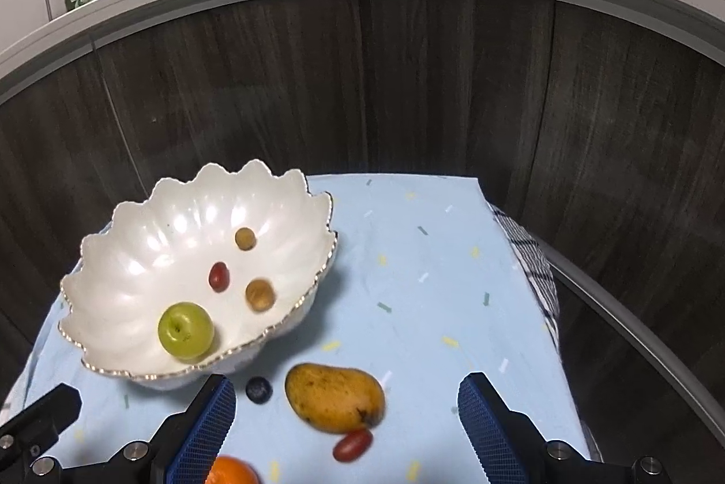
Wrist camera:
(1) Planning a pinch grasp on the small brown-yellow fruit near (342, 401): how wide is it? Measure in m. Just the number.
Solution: 0.046
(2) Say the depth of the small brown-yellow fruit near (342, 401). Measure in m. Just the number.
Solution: 0.223
